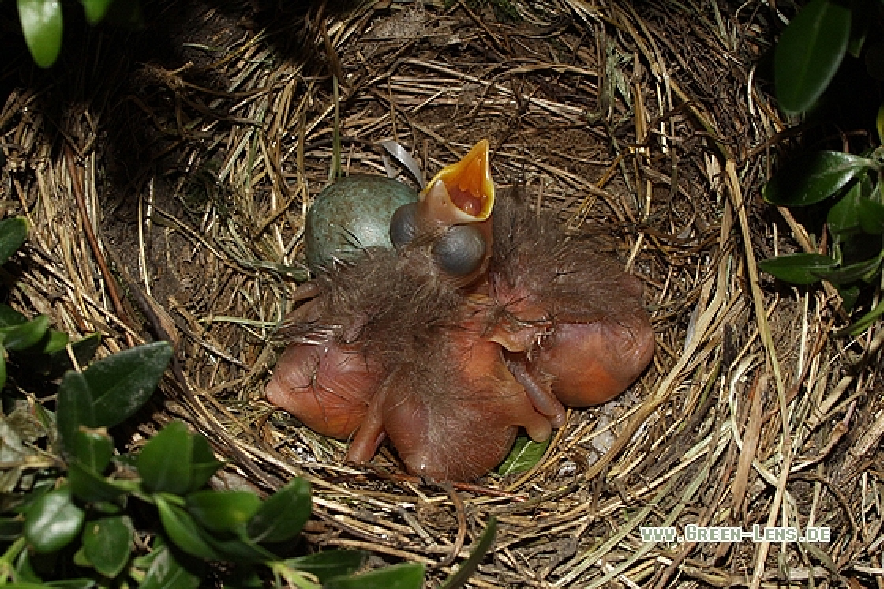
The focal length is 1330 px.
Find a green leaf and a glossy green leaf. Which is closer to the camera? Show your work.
Green leaf: pixel (813, 177), depth ≈ 26.0 cm
Glossy green leaf: pixel (109, 389), depth ≈ 23.0 cm
Depths: 23.0 < 26.0
Closer to the camera: glossy green leaf
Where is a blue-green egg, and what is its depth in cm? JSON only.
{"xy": [352, 218], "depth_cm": 30.3}
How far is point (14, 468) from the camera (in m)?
0.222
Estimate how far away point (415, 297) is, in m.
0.288
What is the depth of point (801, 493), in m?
0.269
